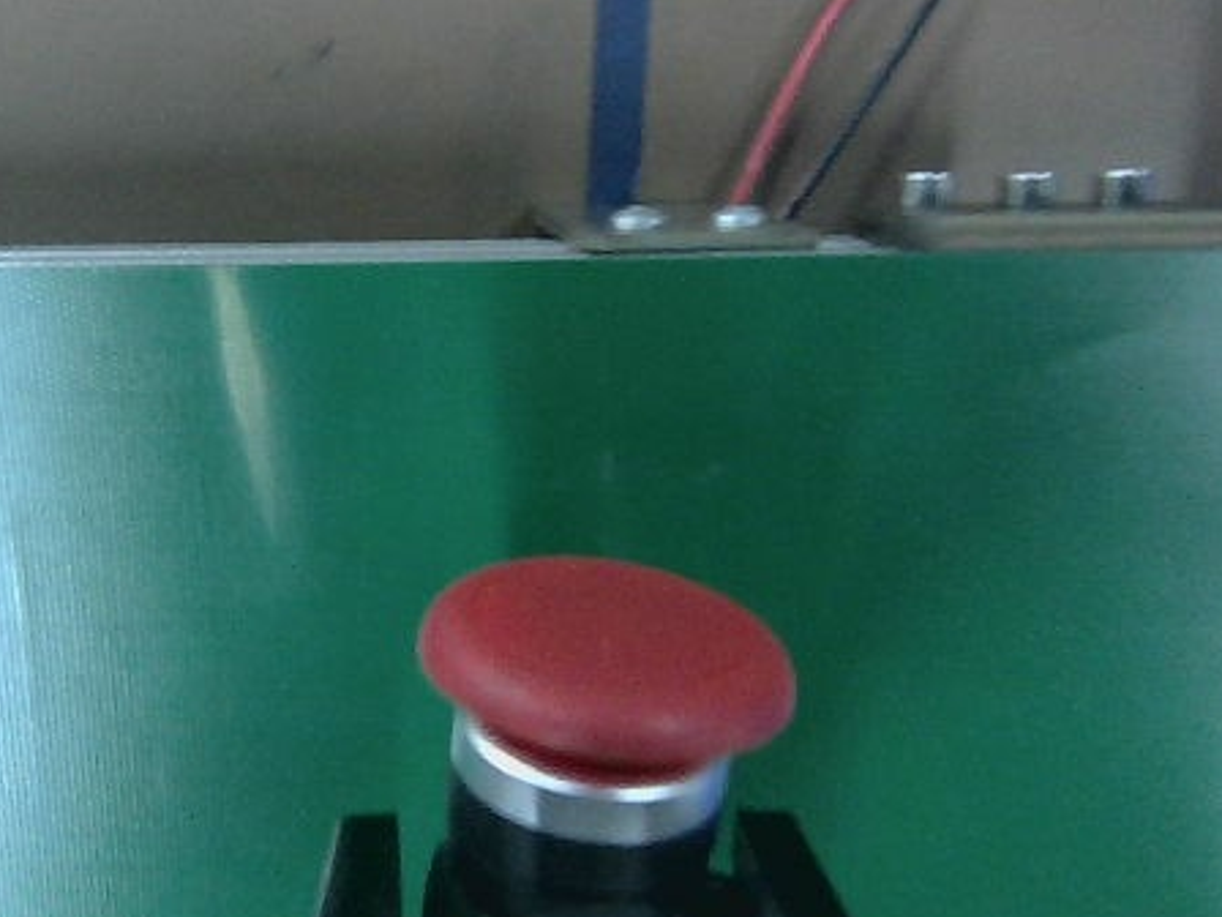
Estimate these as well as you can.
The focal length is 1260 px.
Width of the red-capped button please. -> 42 millimetres
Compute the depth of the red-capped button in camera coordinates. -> 136 millimetres
